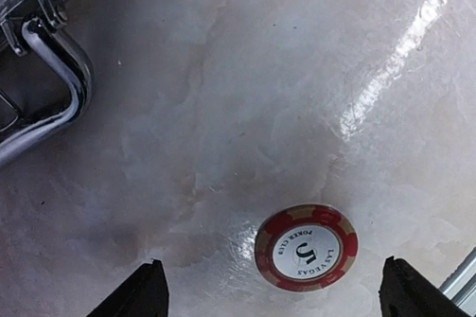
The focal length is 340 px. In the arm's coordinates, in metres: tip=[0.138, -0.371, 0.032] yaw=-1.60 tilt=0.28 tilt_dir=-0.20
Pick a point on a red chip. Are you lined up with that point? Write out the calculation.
Red chip: pixel (307, 244)
Where the gripper would land: (268, 239)
Gap right in the picture ~ 0.014 m
Gap up in the picture ~ -0.004 m
Picture right, in the arm's axes = (cos(yaw), sin(yaw)) = (cos(-1.60), sin(-1.60)) = (-0.029, -1.000)
Picture up, in the arm's axes = (-sin(yaw), cos(yaw)) = (1.000, -0.029)
Move = gap right * picture right + gap up * picture up = 0.014 * (-0.029, -1.000) + (-0.004) * (1.000, -0.029) = (-0.004, -0.014) m
New position = tip + move = (0.138, -0.371) + (-0.004, -0.014) = (0.134, -0.385) m
Length of the move = sqrt((-0.004)**2 + (-0.014)**2) = 0.015 m
Lined up (within 0.02 m)? 0.015 < 0.02, so yes
